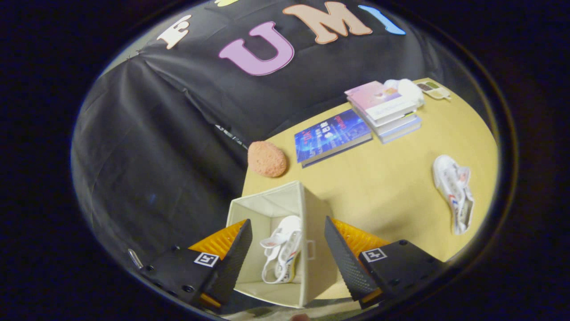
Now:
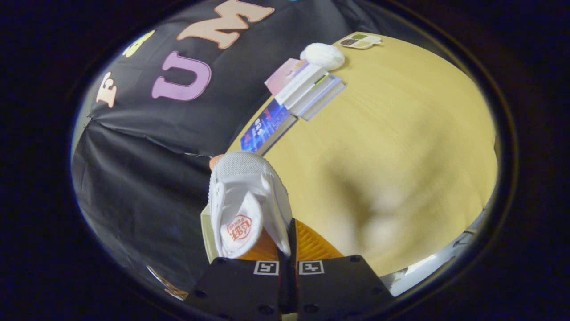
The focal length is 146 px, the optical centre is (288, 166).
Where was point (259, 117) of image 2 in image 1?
[327, 122]
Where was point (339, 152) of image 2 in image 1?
[408, 180]
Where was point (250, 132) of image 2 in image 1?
[311, 132]
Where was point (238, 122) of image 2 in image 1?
[287, 118]
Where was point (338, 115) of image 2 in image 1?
[411, 149]
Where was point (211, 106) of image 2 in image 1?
[273, 90]
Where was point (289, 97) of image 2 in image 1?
[382, 117]
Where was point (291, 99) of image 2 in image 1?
[383, 120]
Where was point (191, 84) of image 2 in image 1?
[266, 60]
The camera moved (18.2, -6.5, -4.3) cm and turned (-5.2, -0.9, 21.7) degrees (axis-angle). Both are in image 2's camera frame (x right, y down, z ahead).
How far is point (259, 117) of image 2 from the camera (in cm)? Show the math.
Same point in image 1: (327, 122)
Lens distortion: too large to triangulate
Depth: about 53.9 cm
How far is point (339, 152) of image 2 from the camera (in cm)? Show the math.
Same point in image 1: (408, 180)
Lens distortion: too large to triangulate
Depth: about 30.8 cm
